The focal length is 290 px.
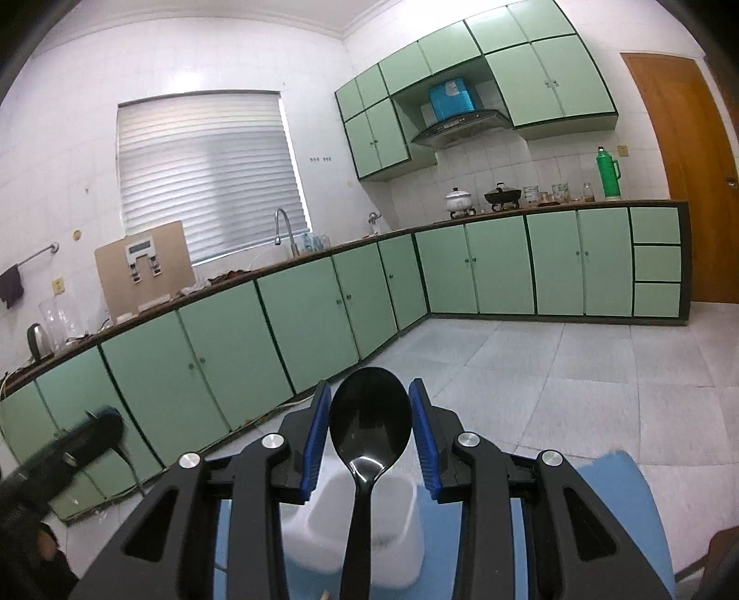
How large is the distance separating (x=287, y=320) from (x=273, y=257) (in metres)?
0.700

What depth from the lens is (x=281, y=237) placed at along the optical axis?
6.531ft

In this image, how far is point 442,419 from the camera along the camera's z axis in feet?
0.299

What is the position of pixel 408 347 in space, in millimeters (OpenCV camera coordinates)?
(275, 228, 1959)

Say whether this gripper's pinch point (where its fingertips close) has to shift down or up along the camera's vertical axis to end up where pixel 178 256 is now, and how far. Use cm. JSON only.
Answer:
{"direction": "up", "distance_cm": 34.5}

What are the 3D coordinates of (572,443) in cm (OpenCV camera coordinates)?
(72.3, 45.8, 74.1)

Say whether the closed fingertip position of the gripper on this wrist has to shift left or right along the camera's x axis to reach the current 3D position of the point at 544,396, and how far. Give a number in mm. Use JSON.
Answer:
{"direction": "right", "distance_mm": 770}

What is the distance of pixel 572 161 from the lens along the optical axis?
5.023 ft

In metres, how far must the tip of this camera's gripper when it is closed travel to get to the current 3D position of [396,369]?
1.601

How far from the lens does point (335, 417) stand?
0.355ft

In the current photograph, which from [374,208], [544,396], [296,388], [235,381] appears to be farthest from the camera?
[374,208]

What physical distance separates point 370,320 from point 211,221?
130.1cm

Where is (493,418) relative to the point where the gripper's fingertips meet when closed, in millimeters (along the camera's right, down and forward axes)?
(511, 390, 905)

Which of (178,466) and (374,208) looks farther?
(374,208)

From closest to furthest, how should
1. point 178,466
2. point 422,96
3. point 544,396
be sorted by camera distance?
1. point 178,466
2. point 544,396
3. point 422,96

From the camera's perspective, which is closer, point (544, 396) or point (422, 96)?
point (544, 396)

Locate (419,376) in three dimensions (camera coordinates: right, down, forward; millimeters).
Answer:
(279, 344, 1540)

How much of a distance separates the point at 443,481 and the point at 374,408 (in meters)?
0.047

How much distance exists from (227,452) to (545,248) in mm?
2185

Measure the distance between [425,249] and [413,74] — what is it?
154.1 cm

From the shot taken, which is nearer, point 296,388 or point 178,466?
point 178,466

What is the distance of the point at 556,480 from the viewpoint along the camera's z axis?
5.5 cm

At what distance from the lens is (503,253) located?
1.775 meters

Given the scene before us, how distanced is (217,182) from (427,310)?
6.488 ft

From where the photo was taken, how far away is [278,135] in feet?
6.345

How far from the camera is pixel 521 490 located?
0.203ft

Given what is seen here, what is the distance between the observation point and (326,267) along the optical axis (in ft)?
5.364
